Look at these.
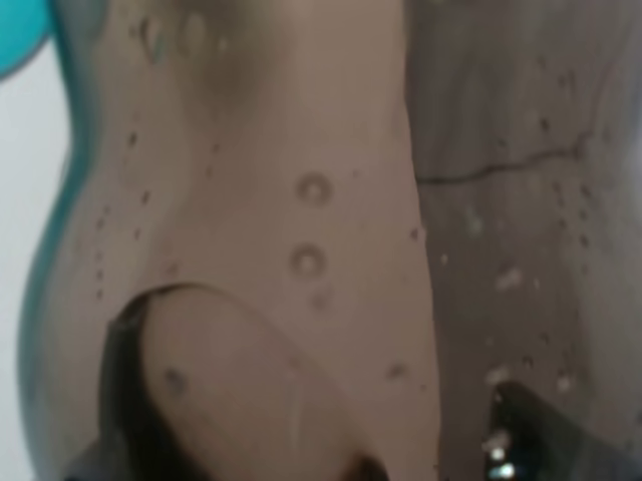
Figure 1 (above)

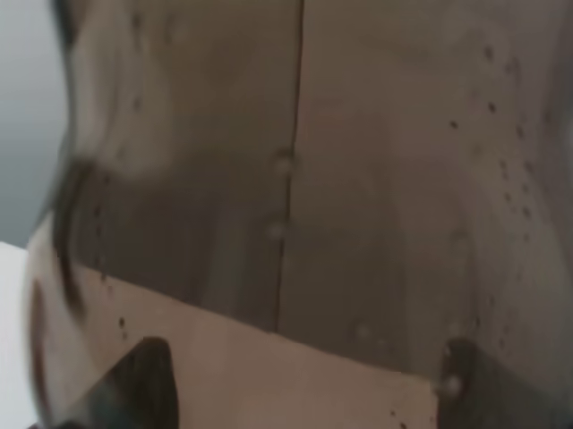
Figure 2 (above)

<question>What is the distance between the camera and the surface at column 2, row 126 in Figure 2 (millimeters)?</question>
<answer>489</answer>
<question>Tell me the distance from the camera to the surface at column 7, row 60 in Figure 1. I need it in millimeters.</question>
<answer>206</answer>
